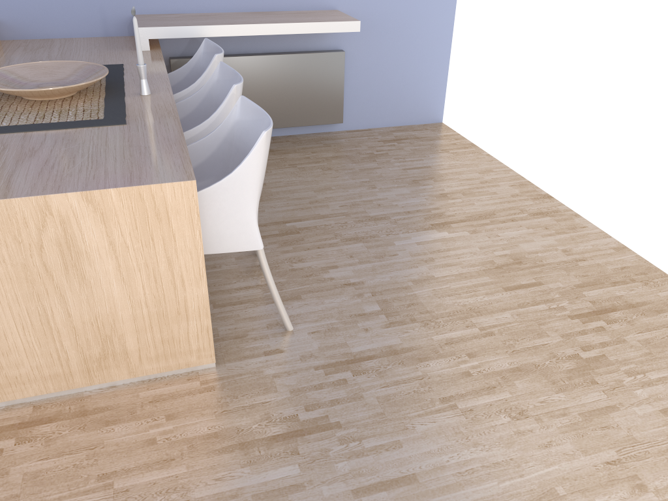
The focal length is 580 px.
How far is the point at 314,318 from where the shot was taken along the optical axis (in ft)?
7.58

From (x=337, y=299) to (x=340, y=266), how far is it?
10.2 inches

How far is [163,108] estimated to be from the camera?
7.51 ft

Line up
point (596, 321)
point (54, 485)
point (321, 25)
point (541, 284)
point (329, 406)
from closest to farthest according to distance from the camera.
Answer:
point (54, 485) < point (329, 406) < point (596, 321) < point (541, 284) < point (321, 25)

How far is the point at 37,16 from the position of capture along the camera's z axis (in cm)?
337

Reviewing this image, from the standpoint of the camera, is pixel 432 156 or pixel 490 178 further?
pixel 432 156

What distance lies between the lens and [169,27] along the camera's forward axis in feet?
10.5

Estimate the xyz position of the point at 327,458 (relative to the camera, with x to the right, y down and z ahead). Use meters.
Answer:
(-0.02, 0.62, 1.72)

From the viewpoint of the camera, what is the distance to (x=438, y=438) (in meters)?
1.80

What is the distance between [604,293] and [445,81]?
239 cm

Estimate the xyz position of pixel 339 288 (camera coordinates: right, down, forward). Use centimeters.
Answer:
(2, 16, 250)

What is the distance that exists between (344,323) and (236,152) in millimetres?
798

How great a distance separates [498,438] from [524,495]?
0.20m

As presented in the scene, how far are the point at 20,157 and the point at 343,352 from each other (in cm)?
126

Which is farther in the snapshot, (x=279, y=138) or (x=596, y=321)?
(x=279, y=138)

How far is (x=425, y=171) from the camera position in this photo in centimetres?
365

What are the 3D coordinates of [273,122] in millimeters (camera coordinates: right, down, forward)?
(-421, -894, 4033)

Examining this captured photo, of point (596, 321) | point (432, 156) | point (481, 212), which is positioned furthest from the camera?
point (432, 156)

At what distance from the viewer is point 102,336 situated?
186 cm

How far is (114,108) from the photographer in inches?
89.1

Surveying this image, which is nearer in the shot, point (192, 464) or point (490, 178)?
point (192, 464)

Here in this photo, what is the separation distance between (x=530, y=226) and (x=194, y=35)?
2.12 m

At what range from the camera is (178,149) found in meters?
1.91
